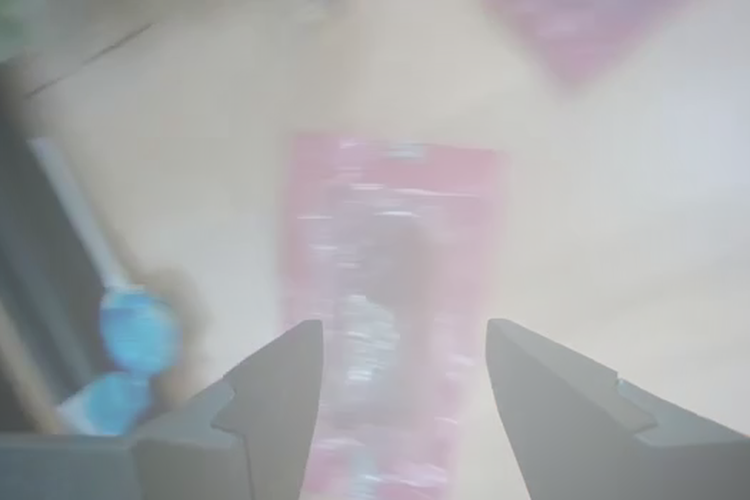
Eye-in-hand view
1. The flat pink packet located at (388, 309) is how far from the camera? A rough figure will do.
Roughly 13 centimeters from the viewpoint.
